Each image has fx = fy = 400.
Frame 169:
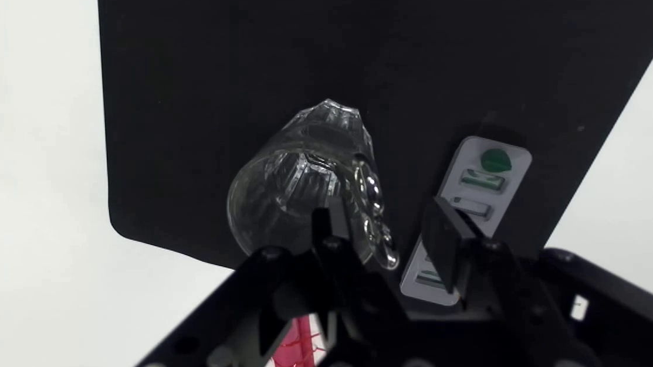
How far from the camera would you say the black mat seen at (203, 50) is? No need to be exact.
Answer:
289 millimeters
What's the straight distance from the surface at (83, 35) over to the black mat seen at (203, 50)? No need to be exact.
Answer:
97 millimeters
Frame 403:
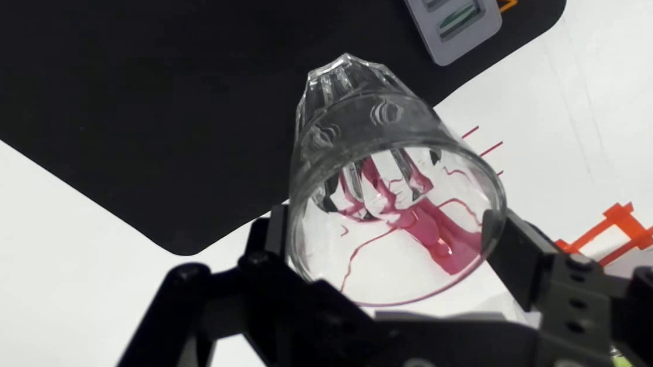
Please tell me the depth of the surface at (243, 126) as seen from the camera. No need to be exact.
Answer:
295 millimeters
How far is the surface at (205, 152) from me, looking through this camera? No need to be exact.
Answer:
303 millimeters
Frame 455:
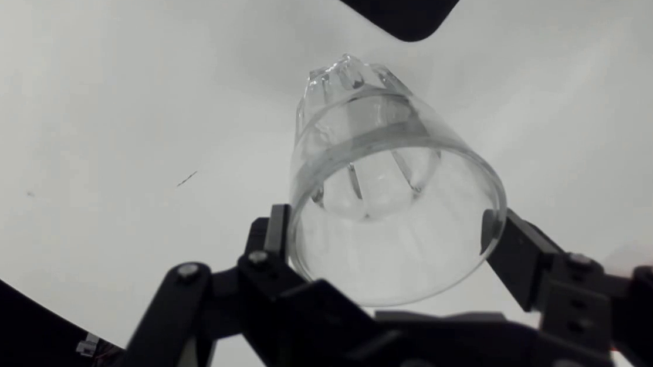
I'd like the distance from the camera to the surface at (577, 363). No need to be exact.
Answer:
74 millimeters
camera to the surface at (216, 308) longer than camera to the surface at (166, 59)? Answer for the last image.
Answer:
no
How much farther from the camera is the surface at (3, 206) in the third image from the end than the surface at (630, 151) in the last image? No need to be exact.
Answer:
55 millimeters
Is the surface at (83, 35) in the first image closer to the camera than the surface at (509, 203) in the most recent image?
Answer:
yes
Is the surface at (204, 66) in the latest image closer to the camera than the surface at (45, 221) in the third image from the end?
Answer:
yes
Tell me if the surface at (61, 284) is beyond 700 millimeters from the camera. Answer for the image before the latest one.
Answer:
no
